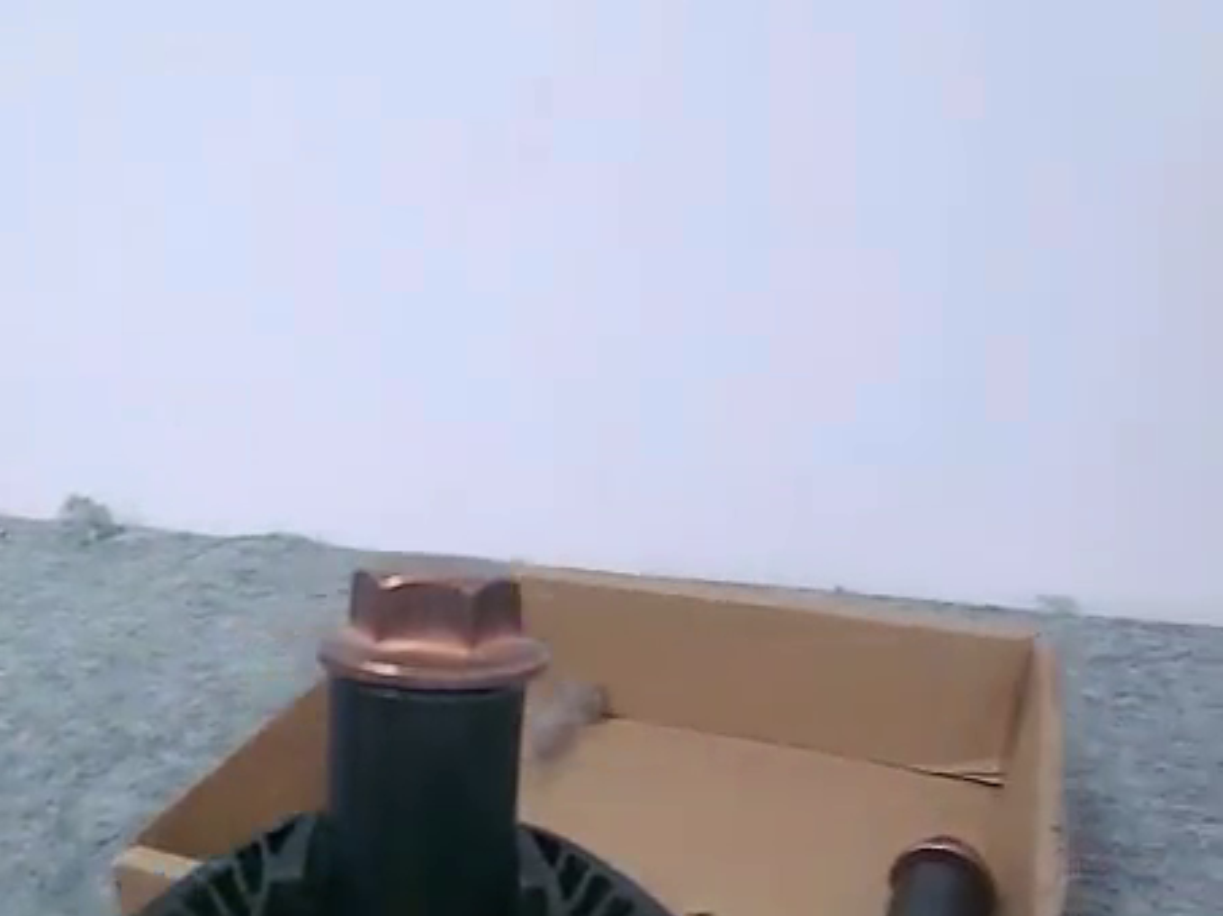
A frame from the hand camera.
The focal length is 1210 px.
In this image, the depth of the copper bolt located at (422,633) is roughly 10.5 cm.
In the real world, the longest dimension of the copper bolt located at (422,633) is about 1.7 cm.
The camera is separated from the cardboard box by 32.6 cm.
